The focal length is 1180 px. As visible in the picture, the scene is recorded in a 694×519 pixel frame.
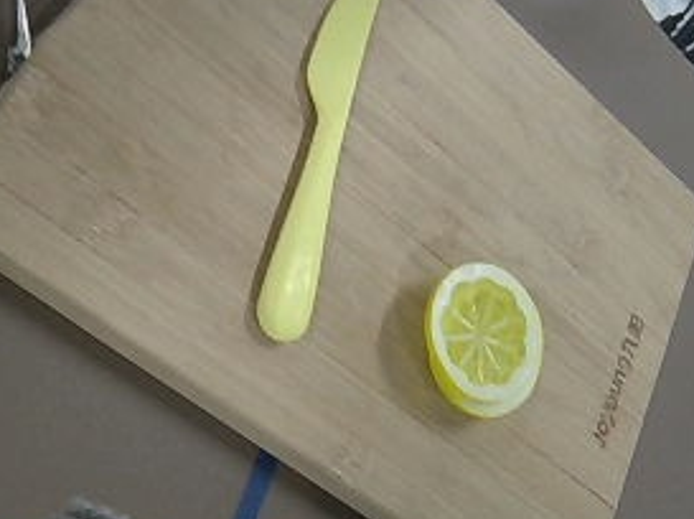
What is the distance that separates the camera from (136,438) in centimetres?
41.8

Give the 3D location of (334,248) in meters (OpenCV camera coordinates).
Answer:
(-0.005, -0.004, 0.468)

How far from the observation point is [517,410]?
516mm

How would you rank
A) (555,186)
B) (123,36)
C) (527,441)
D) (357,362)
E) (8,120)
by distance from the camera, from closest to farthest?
1. (8,120)
2. (123,36)
3. (357,362)
4. (527,441)
5. (555,186)

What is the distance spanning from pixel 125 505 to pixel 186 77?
158 mm

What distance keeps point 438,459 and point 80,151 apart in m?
0.19

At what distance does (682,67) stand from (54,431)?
0.41m

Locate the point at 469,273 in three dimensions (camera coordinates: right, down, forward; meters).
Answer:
(0.049, 0.006, 0.485)

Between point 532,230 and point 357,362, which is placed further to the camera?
point 532,230

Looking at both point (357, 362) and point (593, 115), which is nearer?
point (357, 362)

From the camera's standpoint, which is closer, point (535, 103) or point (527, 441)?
point (527, 441)

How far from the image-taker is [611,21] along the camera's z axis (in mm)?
619

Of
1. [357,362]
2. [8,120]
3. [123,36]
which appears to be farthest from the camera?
[357,362]

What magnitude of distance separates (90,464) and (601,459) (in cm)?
24.7

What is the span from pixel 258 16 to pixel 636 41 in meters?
0.25

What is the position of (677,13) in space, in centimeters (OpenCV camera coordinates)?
(21.9, -16.3, 81.3)

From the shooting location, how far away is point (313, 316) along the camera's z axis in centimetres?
45.7

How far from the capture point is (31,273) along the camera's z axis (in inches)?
15.30

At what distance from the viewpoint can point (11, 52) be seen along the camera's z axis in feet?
1.34

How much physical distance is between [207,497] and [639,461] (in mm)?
243

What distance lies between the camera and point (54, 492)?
39.6 centimetres

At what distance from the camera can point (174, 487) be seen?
0.42 m

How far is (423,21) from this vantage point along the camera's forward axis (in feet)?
1.70
